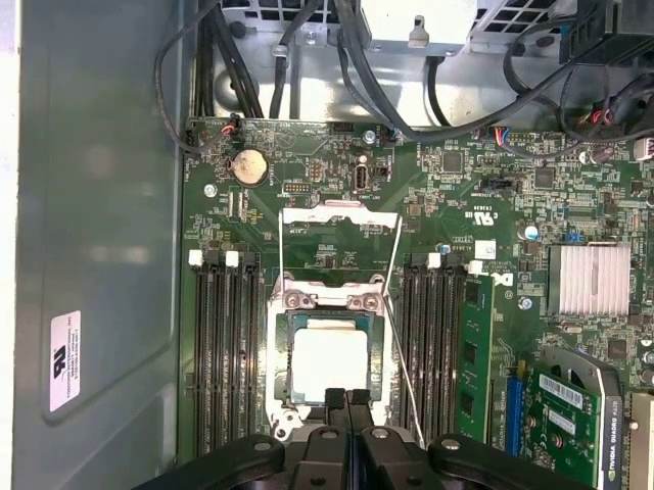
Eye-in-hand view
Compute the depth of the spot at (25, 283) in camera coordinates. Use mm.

107 millimetres

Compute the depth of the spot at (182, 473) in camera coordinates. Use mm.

89 millimetres

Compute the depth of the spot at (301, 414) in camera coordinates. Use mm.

244 millimetres

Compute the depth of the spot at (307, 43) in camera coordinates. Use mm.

256 millimetres

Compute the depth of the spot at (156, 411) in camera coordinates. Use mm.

219 millimetres

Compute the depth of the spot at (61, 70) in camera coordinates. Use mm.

121 millimetres

